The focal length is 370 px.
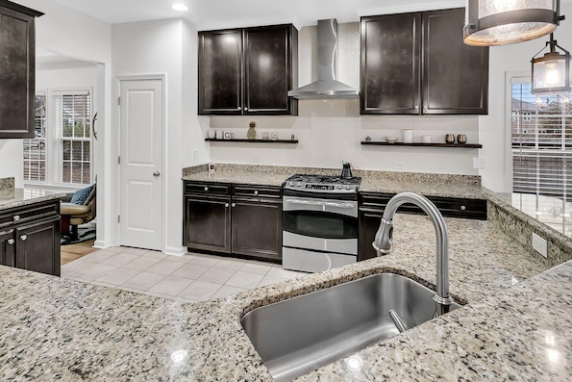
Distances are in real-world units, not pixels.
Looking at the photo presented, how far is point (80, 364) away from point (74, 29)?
4448mm

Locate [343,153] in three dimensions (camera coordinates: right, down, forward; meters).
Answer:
(0.71, -0.46, 4.59)

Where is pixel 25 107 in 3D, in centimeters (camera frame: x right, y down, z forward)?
(-226, -73, 326)

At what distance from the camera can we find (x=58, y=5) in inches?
156

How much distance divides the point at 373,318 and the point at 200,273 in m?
2.88

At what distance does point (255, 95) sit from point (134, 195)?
198cm

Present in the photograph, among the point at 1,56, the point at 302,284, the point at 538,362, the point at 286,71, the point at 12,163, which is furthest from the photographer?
the point at 286,71

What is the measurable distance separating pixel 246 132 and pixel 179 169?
1026mm

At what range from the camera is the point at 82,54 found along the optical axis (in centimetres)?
428

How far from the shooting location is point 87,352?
81cm

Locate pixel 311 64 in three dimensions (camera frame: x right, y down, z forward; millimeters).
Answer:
(318, -1537, 4590)

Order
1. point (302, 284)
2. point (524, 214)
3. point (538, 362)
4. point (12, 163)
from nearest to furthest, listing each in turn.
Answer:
point (538, 362), point (302, 284), point (524, 214), point (12, 163)

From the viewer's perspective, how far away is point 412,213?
3729 mm

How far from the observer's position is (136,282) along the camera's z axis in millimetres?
3731

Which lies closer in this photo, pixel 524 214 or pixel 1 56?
pixel 524 214

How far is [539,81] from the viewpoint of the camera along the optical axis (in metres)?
2.77

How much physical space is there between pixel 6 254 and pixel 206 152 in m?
2.67

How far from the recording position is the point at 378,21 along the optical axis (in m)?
4.03

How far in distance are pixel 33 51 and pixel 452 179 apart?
4317mm

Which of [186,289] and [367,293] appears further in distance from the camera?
[186,289]

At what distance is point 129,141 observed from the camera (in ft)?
15.4

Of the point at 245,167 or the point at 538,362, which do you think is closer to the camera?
the point at 538,362

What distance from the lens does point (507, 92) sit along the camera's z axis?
397 centimetres
